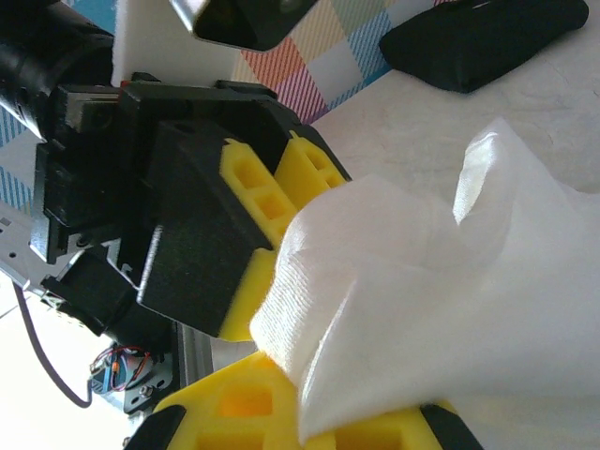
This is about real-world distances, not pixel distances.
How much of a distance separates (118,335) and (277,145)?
1.241 feet

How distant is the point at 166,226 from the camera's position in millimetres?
106

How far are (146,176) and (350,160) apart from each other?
43.3 cm

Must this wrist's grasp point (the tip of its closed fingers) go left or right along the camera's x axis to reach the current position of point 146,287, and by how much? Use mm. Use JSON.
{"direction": "left", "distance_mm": 49}

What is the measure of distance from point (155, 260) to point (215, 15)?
74 millimetres

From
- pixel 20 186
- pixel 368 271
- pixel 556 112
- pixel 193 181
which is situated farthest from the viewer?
pixel 20 186

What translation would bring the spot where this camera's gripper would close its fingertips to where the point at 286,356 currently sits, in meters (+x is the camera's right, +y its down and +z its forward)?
(-0.003, -0.010, -0.021)

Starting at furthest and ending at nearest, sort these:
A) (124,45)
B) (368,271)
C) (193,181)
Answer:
(124,45) > (193,181) > (368,271)

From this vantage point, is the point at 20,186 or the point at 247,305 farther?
the point at 20,186

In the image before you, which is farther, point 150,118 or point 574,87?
point 574,87

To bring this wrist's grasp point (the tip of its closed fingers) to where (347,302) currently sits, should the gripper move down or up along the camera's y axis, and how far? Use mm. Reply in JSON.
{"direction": "up", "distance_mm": 21}

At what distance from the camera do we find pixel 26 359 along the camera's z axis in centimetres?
60.4

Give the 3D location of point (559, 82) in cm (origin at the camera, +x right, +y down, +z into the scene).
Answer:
(30.0, -16.3, 41.6)

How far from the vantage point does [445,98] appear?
1.659ft

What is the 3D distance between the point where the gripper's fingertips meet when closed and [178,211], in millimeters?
53

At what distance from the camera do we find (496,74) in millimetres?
469

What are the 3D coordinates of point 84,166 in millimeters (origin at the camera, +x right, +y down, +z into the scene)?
(-62, -18, 108)

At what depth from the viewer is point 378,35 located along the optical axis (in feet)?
2.20

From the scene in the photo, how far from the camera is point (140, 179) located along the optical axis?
0.12 m

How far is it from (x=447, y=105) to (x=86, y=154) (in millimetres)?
486

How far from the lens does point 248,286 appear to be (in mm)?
97

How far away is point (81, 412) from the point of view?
1.470ft

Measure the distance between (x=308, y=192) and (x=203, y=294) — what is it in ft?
0.18

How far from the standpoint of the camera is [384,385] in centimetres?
6.3

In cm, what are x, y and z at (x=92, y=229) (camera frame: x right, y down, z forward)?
(-6.7, 0.1, 12.0)

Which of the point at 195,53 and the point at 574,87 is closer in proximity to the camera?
the point at 195,53
